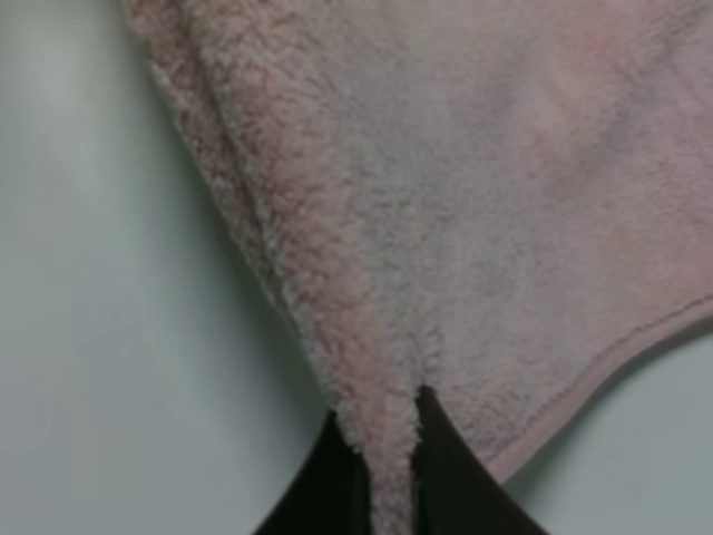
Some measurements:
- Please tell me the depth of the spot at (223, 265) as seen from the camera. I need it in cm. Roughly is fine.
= 22
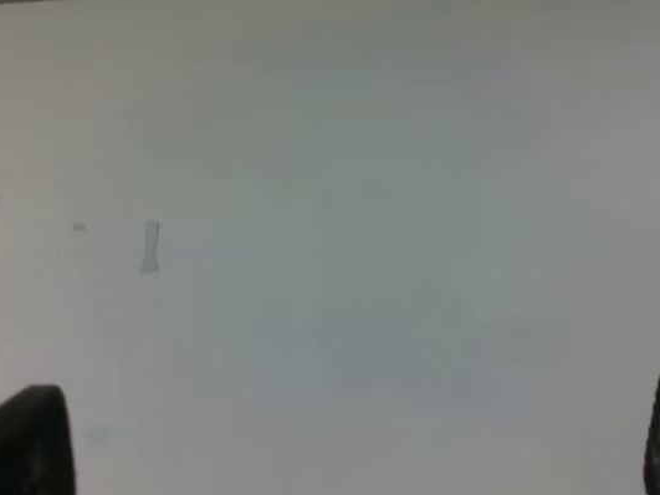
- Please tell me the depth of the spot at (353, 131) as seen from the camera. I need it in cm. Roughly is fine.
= 53
